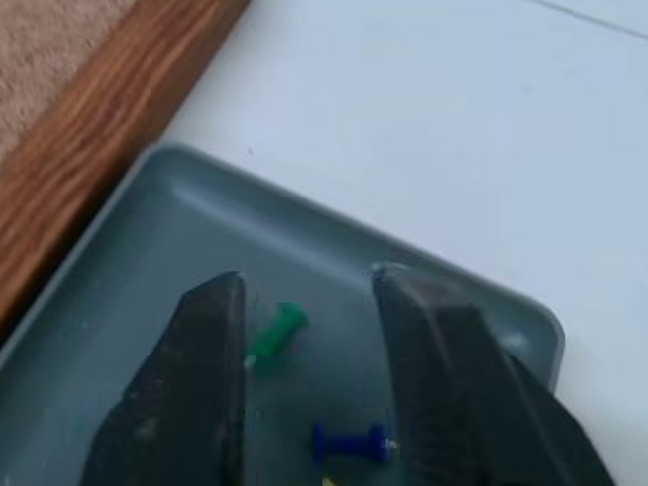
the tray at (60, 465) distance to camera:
4 inches
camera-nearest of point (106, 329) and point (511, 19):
point (106, 329)
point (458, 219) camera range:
6 inches
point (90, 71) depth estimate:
6 inches
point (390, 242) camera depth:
6 inches
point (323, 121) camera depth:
7 inches
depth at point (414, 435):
3 inches
